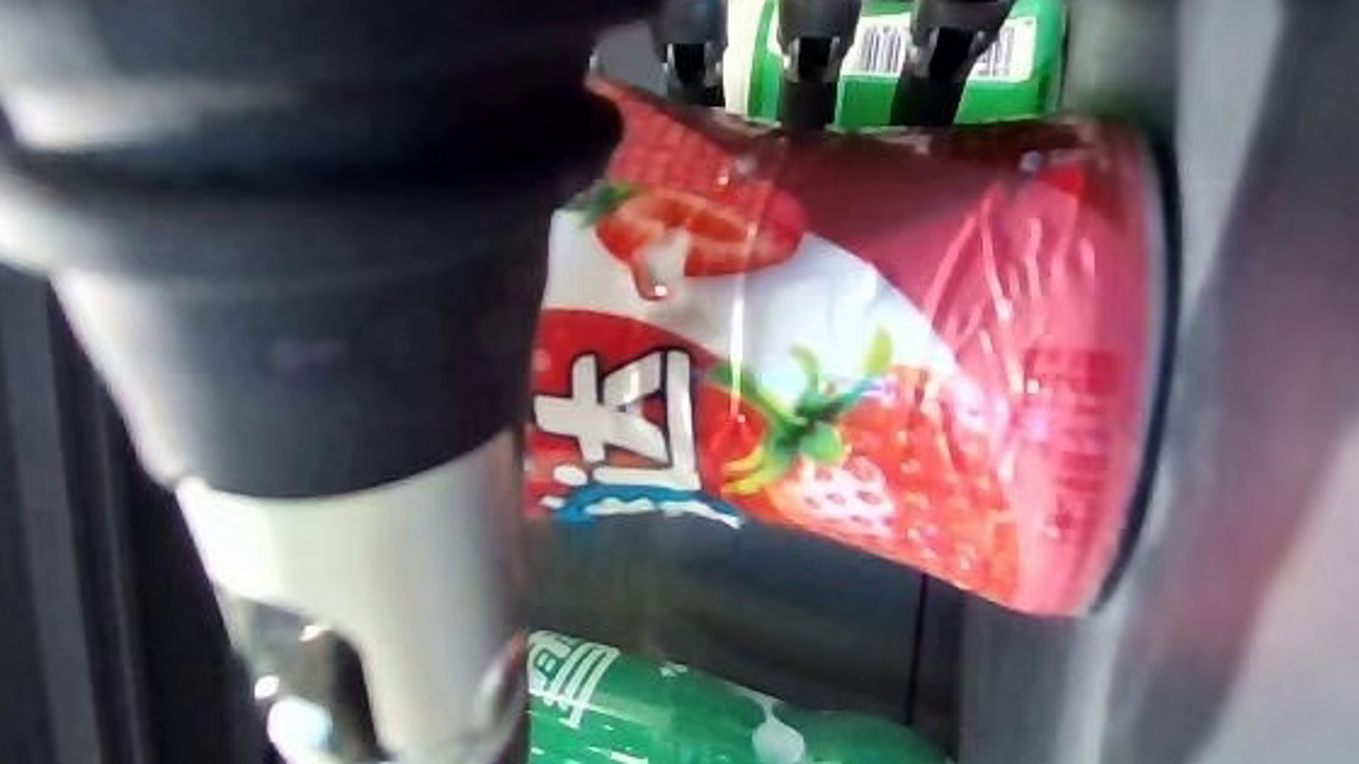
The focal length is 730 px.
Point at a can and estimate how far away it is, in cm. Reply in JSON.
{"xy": [882, 343], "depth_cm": 8.6}
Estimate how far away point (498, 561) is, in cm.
7.4
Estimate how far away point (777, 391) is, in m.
0.093
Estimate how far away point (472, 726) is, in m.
0.077
